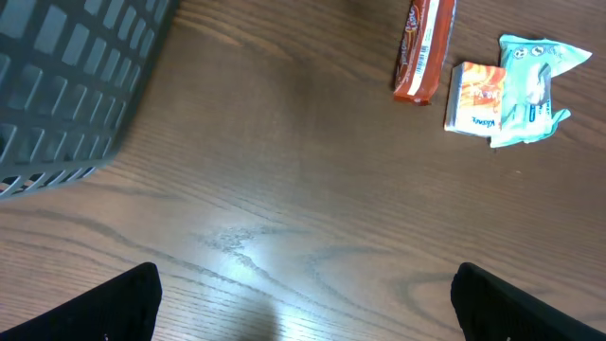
Operator: Give me the depth of the surface at x=334, y=124.
Robot: about 13.7in
Operator: Is the surface at x=129, y=315 more in the foreground than the surface at x=189, y=268?
Robot: yes
Operator: Quick one: depth of the surface at x=180, y=111?
Robot: about 13.1in
Operator: Could you tell me how far apart the surface at x=189, y=134 and the surface at x=189, y=268 really are?
Robot: about 5.8in
Operator: In this picture, how far from the camera is the surface at x=189, y=134?
Robot: about 13.2in
Operator: What is the distance between the camera and the surface at x=95, y=187?
Robot: about 12.8in
Operator: Estimate the camera's range to the surface at x=444, y=224.
Robot: about 14.2in
